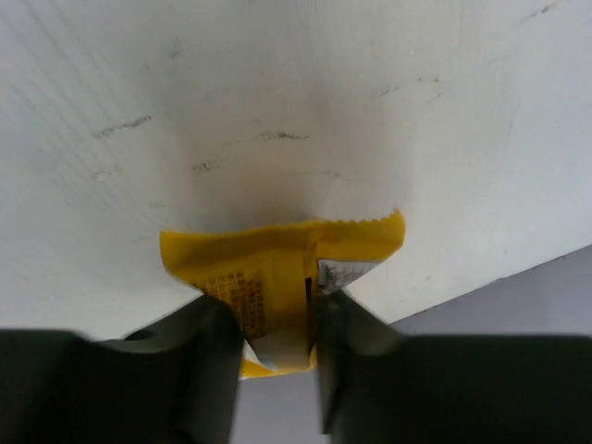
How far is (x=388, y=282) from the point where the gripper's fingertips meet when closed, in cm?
6.9

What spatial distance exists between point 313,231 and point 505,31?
0.077m

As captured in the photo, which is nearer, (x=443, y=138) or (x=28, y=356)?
(x=28, y=356)

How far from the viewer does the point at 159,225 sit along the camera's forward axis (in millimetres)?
119

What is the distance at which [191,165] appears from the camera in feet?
0.345

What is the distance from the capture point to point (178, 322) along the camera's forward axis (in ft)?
0.272

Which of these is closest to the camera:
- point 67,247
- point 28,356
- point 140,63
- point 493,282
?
point 28,356

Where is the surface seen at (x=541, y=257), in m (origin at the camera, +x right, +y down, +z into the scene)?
(0.149, 0.018, 0.218)

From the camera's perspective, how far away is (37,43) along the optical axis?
0.074m

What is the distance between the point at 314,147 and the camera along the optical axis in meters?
0.112

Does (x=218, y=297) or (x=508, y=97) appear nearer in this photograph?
(x=218, y=297)

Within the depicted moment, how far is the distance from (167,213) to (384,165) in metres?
0.074

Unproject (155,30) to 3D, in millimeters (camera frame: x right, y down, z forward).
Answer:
(-30, -43, 78)

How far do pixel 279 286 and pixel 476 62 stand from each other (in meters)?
0.086

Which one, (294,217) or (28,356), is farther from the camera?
(294,217)

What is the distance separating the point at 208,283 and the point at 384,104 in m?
0.072

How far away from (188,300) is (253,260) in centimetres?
7.2

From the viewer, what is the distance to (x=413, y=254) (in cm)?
17.5

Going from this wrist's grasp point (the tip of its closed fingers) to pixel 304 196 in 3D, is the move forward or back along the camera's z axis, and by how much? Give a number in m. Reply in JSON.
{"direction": "back", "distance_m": 0.022}

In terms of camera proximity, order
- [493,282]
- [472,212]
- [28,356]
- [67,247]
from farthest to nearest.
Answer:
[493,282]
[472,212]
[67,247]
[28,356]

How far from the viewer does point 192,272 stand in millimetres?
90

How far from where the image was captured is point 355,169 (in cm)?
12.4

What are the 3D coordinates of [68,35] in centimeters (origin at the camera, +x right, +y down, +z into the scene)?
(-4.7, -4.0, 7.4)

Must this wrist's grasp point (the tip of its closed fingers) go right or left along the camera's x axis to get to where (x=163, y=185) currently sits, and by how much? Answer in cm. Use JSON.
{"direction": "left", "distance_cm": 3.3}

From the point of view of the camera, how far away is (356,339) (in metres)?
0.071

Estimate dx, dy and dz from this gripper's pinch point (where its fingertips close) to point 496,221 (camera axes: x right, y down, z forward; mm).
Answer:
(103, -19, 24)

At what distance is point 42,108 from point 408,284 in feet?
0.577
